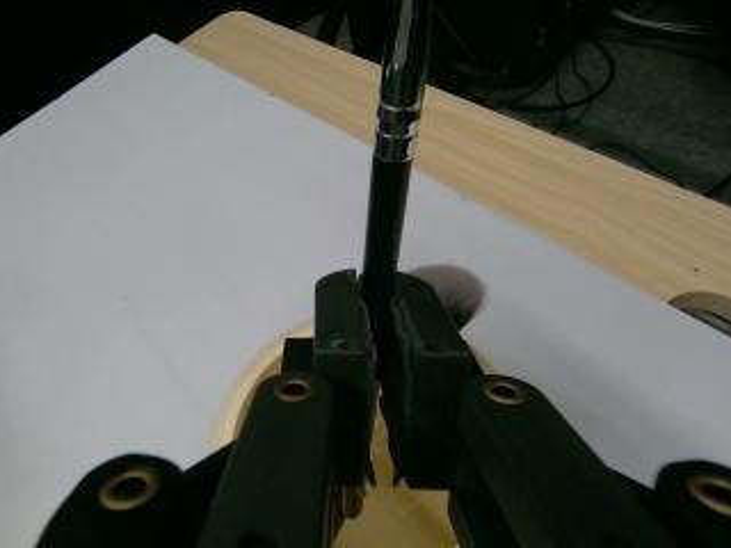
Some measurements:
Determine whether the spot at x=254, y=503 or the slim black pen seen at x=391, y=172 is closer to the camera.
spot at x=254, y=503

What is the distance between the camera and the spot at x=117, y=147, in cm? Leave out the unit.
41.4

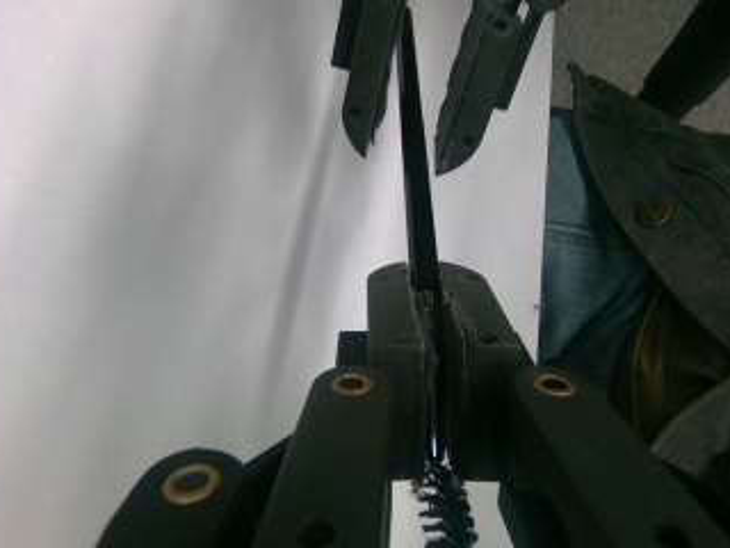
Determine whether the spot at x=493, y=309 or the spot at x=598, y=206 is closer to the camera.
spot at x=493, y=309

What is the distance between the camera and the spot at x=633, y=336, in cm? Leave out the unit.
28.5

